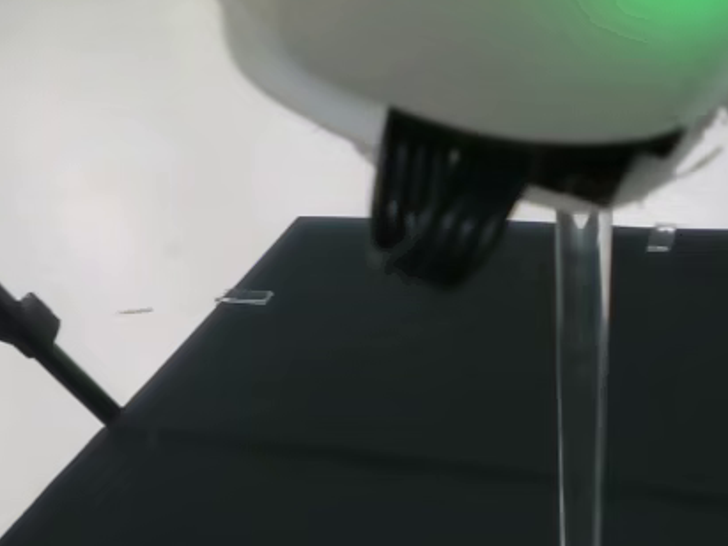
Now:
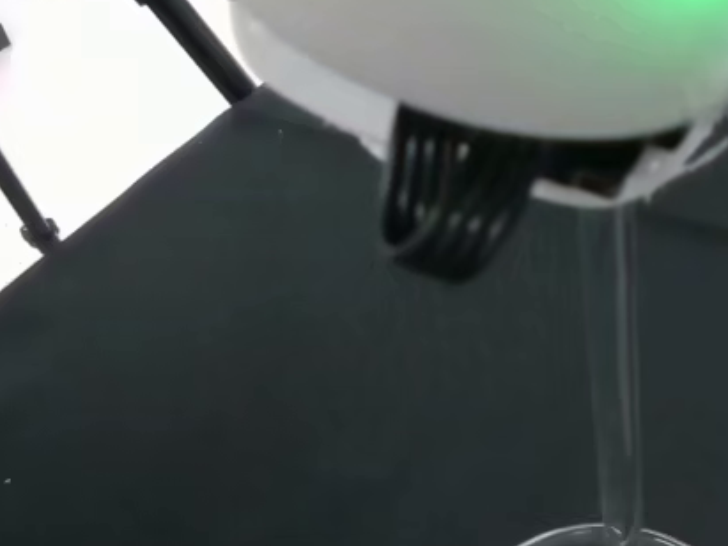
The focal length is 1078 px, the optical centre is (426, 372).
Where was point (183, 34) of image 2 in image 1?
[63, 374]
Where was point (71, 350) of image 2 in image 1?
out of view
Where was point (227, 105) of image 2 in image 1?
[101, 422]
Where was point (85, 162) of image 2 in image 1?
out of view
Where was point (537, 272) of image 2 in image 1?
[372, 513]
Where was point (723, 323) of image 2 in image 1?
[504, 529]
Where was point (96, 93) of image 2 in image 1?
out of view
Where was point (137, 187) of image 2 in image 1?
[45, 495]
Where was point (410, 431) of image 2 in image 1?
out of view
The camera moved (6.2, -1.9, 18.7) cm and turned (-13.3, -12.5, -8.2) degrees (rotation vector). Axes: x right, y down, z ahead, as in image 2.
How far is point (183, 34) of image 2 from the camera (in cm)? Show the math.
Match in image 1: (63, 374)
Lens distortion: small
With the camera's turn undone = (63, 374) rotated by (13.3, 12.5, 8.2) degrees = (325, 90)
Parallax in x = 325 - 183 = 142 px
Pixels from centre = 325 - 426 = -101 px
Depth = (focal length × move right - pixels from centre × move ahead) / parallax = (1078 × 6.2 - (-101) × 18.7) / 142 = (6683.6 - (-1888.7)) / 142 = 8572.3 / 142 = 60.4 cm
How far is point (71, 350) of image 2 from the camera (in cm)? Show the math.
Match in image 1: out of view, so can't triangulate
Depth by eye ≈ 48.0 cm
